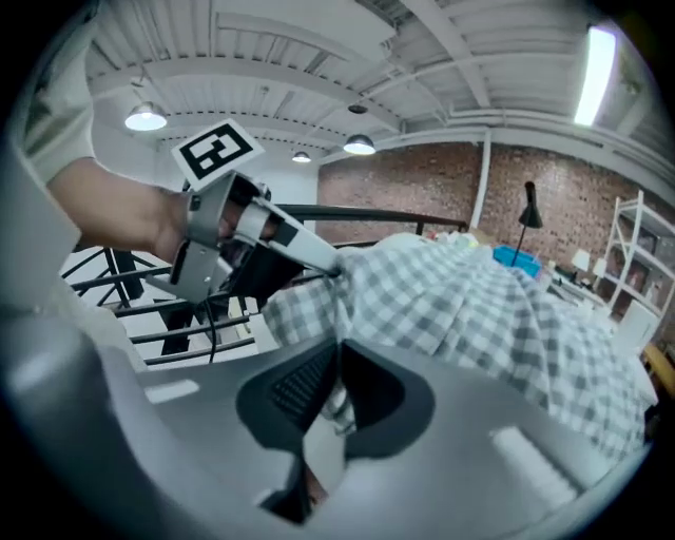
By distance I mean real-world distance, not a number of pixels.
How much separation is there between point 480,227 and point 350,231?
349.7 cm

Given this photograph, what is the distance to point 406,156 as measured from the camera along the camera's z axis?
9.636 feet

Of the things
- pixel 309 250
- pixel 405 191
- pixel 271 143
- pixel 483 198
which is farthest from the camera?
pixel 271 143

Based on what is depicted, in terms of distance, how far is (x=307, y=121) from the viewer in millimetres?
3237

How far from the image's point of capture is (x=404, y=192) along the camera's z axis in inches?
125.20

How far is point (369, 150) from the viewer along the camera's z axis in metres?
2.333

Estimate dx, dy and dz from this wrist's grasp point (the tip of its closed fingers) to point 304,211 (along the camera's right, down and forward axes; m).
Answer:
(-0.163, -0.297, 0.617)

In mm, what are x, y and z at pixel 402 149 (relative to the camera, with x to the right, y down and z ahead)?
(1385, -2535, 2973)

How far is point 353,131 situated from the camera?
12.045ft

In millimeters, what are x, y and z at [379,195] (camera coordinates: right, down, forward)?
(983, -1698, 3779)

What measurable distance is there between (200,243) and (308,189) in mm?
6780

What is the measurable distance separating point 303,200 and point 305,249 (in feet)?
21.832

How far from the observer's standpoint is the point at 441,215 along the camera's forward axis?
259.8 centimetres

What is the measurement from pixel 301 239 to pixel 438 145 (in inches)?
143.10

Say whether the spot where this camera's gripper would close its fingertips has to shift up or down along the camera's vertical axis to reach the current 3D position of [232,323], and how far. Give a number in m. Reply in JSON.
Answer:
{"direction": "down", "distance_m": 0.294}

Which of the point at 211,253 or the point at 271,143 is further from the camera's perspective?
the point at 271,143

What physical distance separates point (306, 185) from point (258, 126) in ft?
10.418

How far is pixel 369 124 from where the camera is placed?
125.04 inches

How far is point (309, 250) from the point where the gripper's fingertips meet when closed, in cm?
7.8

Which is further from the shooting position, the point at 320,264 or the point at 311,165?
the point at 311,165

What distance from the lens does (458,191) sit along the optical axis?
2.254 m

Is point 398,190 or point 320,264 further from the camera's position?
point 398,190

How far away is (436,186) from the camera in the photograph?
2571mm

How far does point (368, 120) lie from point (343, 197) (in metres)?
2.453

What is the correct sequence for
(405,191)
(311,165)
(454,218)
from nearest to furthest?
1. (454,218)
2. (405,191)
3. (311,165)

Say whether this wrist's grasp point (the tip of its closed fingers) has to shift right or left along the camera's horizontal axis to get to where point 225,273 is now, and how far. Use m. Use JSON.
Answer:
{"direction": "left", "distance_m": 0.090}

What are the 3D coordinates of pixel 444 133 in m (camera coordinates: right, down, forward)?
(1.872, -2.325, 2.067)
